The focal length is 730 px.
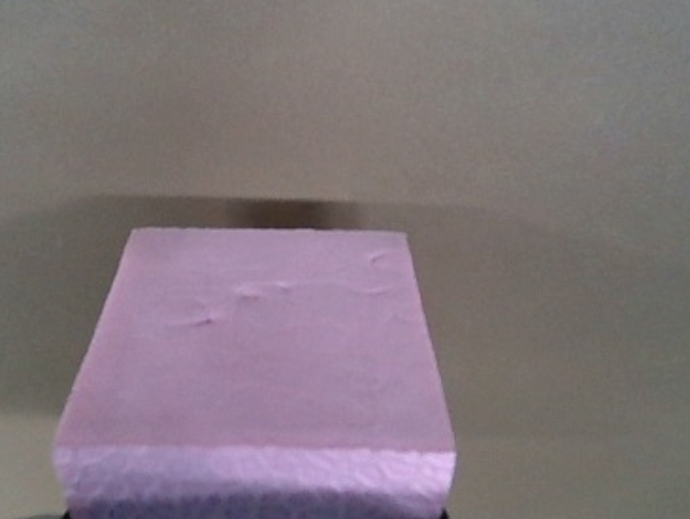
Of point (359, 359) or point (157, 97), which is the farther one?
point (157, 97)

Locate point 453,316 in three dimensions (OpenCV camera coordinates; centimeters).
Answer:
(2.9, 1.5, 19.9)

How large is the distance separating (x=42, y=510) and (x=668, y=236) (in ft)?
0.688

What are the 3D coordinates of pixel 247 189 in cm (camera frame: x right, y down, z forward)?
(-2.4, -1.7, 17.9)

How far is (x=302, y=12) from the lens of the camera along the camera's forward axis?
0.157 m

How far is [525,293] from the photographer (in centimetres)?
19.6

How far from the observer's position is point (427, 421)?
11.2 cm

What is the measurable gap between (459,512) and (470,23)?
152 mm

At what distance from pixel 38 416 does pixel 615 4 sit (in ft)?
0.630

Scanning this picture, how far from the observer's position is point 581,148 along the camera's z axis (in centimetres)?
17.5

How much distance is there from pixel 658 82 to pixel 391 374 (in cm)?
9.9

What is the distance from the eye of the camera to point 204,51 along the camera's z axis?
0.161 metres

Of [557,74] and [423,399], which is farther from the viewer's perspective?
[557,74]

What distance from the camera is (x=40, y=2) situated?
0.507 ft

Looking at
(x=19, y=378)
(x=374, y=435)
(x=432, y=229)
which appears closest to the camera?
(x=374, y=435)

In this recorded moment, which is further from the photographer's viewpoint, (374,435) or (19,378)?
(19,378)

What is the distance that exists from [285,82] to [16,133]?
66mm

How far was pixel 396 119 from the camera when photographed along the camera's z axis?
0.170 metres

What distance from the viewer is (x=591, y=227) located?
18.6cm

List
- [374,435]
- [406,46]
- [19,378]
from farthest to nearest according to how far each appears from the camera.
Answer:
1. [19,378]
2. [406,46]
3. [374,435]

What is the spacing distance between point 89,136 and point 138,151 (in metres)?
0.012

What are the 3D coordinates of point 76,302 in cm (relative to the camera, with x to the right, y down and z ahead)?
(-7.3, 1.2, 19.7)

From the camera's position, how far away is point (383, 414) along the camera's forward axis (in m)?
0.112
